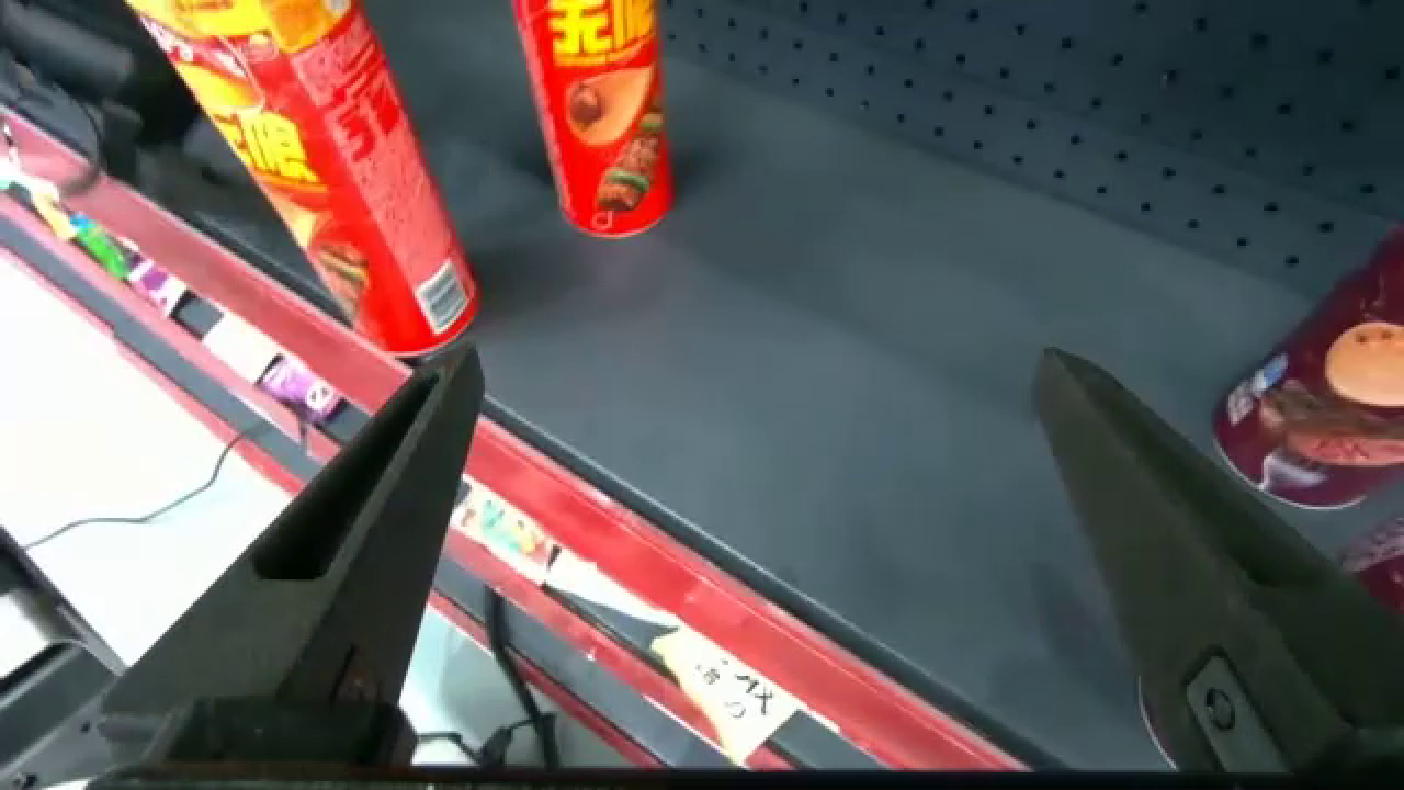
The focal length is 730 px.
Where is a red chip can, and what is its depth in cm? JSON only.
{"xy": [279, 58], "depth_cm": 22.1}
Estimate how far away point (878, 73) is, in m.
0.428
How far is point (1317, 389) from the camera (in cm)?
27.0
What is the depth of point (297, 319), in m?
0.396
